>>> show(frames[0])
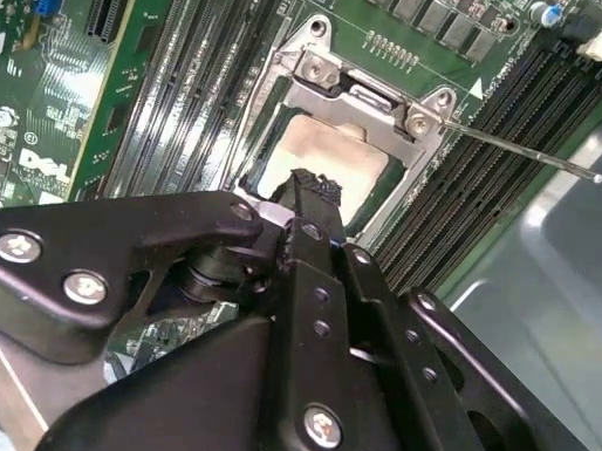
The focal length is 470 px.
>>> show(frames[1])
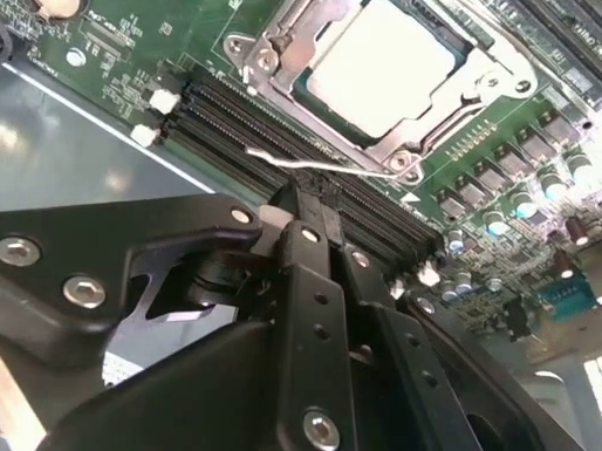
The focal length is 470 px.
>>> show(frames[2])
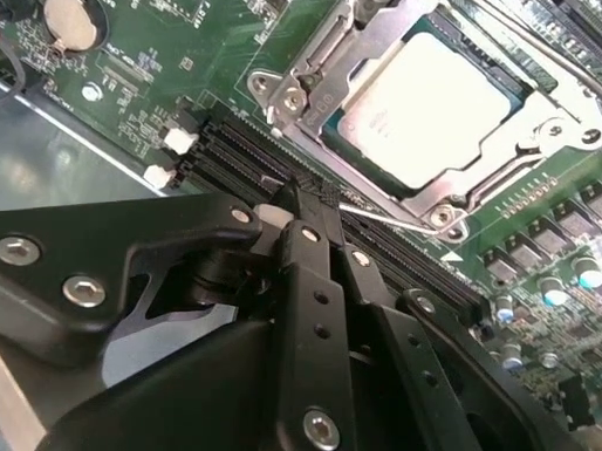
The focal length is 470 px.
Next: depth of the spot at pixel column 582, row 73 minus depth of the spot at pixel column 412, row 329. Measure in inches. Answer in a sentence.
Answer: The distance from the camera to the spot at pixel column 582, row 73 minus the distance to the spot at pixel column 412, row 329 comes out to 1.7 in.
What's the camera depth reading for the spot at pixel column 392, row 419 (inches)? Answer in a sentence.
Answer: The spot at pixel column 392, row 419 is at a depth of 3.1 in.
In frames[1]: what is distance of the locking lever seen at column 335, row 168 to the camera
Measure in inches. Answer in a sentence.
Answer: The camera is separated from the locking lever seen at column 335, row 168 by 8.2 in.
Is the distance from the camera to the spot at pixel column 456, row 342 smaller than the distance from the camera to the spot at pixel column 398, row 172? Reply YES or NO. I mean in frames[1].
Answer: YES
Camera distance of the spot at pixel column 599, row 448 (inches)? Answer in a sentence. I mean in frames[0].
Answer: The distance from the camera to the spot at pixel column 599, row 448 is 5.8 in.
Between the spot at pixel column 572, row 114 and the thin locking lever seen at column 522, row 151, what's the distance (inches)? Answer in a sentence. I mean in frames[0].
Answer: Going straight from the spot at pixel column 572, row 114 to the thin locking lever seen at column 522, row 151 covers 0.9 in.
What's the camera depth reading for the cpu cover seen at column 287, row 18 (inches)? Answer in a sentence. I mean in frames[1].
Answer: The camera depth at the cpu cover seen at column 287, row 18 is 6.4 in.
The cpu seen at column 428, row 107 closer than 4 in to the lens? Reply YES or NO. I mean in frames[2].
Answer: NO
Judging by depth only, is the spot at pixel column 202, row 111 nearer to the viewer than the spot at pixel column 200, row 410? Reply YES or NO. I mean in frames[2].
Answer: NO
